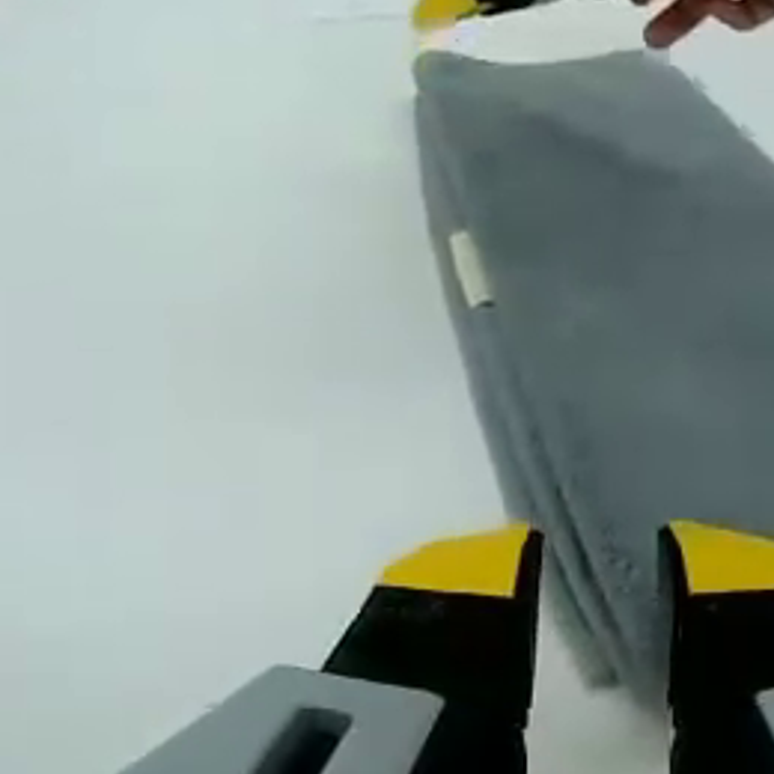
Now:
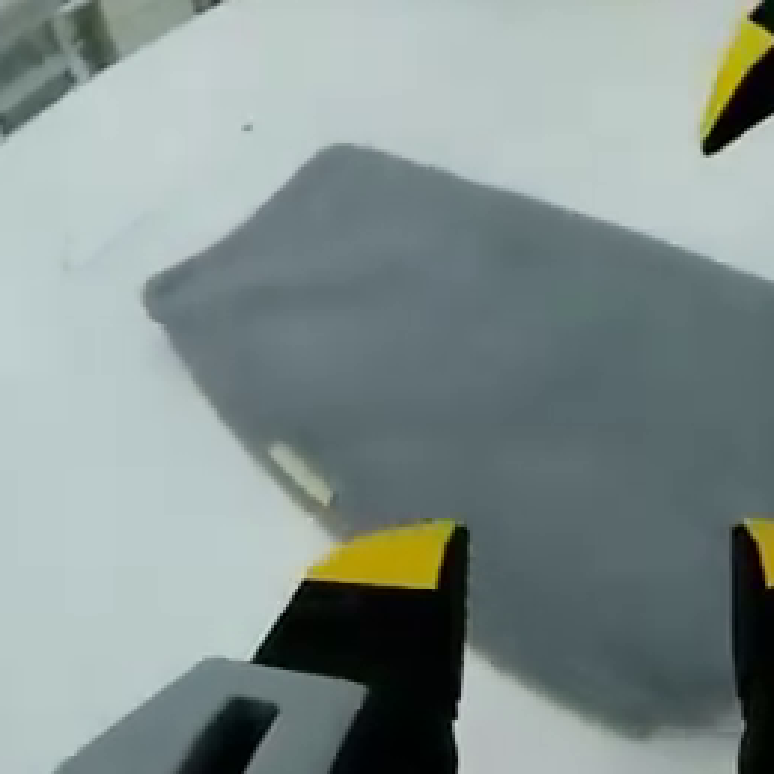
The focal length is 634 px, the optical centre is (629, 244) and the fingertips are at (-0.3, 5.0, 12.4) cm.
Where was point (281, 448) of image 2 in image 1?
[463, 237]
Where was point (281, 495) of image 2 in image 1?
[436, 280]
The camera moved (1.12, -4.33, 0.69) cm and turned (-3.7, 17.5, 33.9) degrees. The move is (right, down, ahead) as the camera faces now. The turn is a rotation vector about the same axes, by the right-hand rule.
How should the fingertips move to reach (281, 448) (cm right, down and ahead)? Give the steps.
Same point in image 1: (463, 237)
Lens distortion: too large to triangulate
Depth ~ 23.8 cm
Right of the camera ~ -15.3 cm
Down from the camera ~ 8.9 cm
Offset = (right, down, depth) - fingertips = (-15.3, 8.9, 23.8) - (-0.3, 5.0, 12.4) = (-15.0, 3.9, 11.4) cm
Would closing now pinch that exact spot? no
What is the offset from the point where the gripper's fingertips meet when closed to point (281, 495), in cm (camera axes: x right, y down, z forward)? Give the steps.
Same point in image 1: (436, 280)
Lens distortion: too large to triangulate
Depth ~ 22.0 cm
Right of the camera ~ -14.5 cm
Down from the camera ~ 10.4 cm
Offset = (right, down, depth) - fingertips = (-14.5, 10.4, 22.0) - (-0.3, 5.0, 12.4) = (-14.2, 5.4, 9.6) cm
Would closing now pinch that exact spot? no
